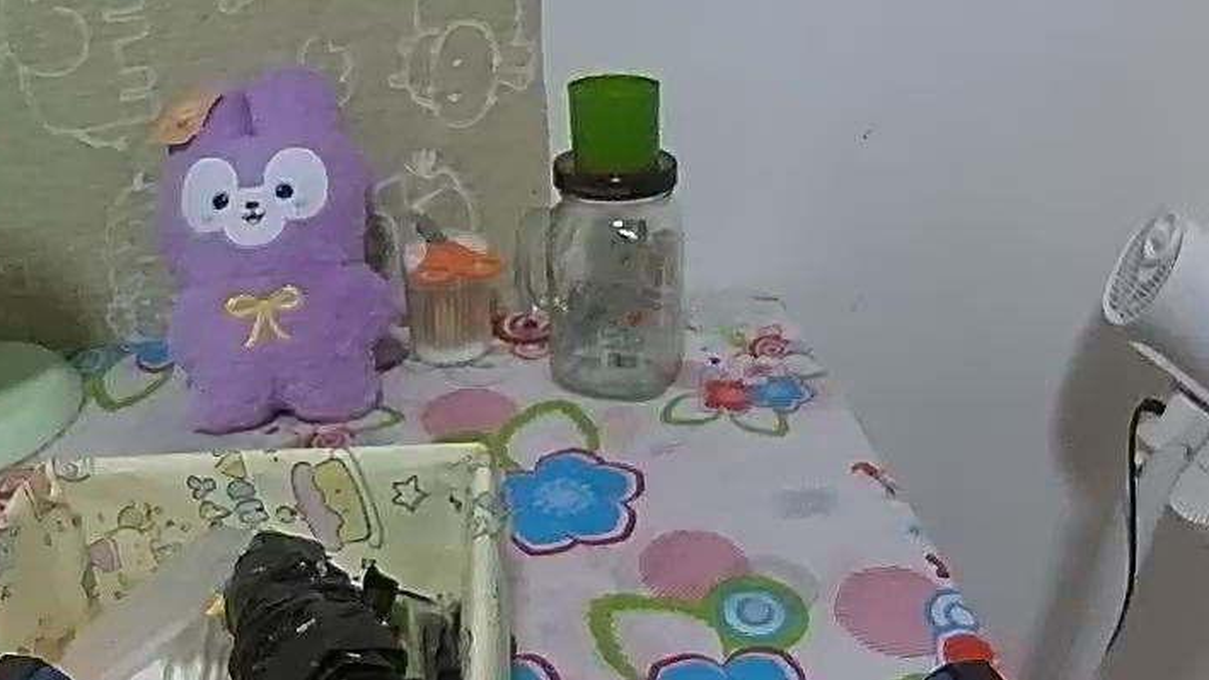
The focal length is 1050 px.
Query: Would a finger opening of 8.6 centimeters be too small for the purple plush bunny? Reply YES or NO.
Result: YES.
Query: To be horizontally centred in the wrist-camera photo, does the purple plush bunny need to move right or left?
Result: right
